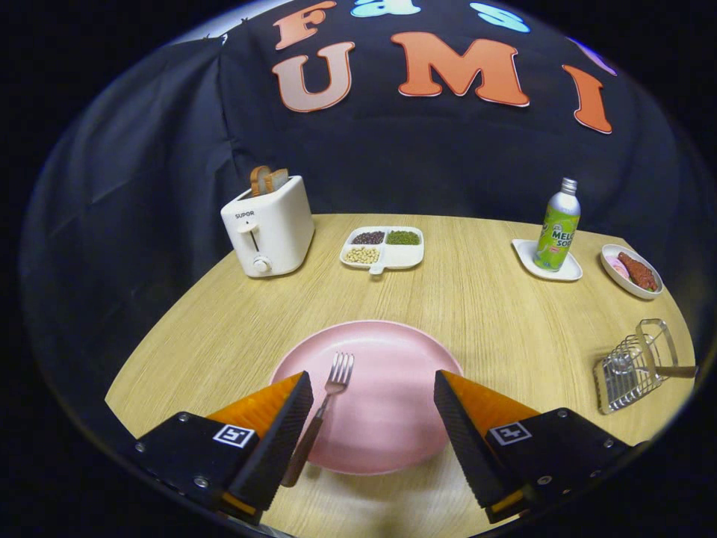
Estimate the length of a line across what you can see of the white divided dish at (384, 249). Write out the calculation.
Physical span ≈ 16.1 cm
Edges: (341, 250), (423, 250)
Apparent span = 423 - 341 = 82 px
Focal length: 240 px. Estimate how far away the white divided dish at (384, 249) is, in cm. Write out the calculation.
Depth = focal length · physical span / apparent span = 240 · 16.1 / 82 = 47.1 cm
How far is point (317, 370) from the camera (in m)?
0.262
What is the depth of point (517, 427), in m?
0.064
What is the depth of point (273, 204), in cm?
36.1
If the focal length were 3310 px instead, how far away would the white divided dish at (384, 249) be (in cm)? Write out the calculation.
Depth = focal length · physical span / apparent span = 3310 · 16.1 / 82 = 649.9 cm
